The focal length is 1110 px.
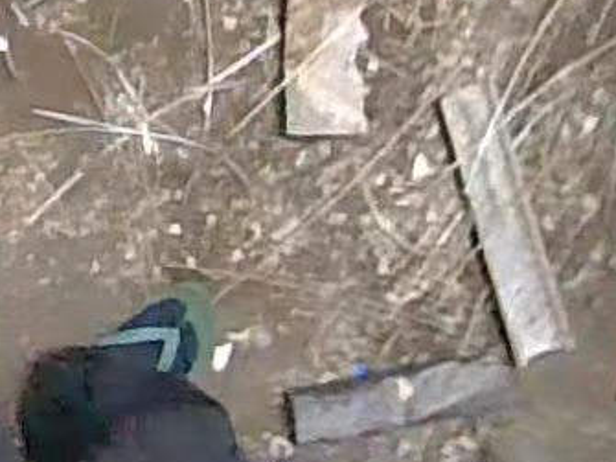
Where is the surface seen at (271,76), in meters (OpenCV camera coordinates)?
(-0.045, -0.188, 1.358)

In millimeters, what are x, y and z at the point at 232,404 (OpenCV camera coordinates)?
(-96, 214, 1416)

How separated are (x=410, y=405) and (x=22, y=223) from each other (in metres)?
0.537

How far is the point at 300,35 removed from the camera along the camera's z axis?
1.347m

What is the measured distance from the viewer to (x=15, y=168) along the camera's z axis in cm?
132.6

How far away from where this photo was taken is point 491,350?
148.6 cm

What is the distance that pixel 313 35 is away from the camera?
1338 mm

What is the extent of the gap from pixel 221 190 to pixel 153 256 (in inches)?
4.67

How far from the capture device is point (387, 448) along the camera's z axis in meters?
1.470

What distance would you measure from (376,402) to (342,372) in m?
0.057

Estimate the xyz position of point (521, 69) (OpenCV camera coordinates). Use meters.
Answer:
(0.265, -0.205, 1.443)

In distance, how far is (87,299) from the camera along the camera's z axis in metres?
1.370

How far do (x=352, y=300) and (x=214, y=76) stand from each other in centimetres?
33.3

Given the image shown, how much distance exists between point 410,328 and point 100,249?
405 mm

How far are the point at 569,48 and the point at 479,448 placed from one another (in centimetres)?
51.8

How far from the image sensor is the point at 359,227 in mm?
1430

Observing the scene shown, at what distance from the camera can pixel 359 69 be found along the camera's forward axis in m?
1.374

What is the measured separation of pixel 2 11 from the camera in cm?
127.5

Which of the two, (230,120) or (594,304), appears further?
(594,304)
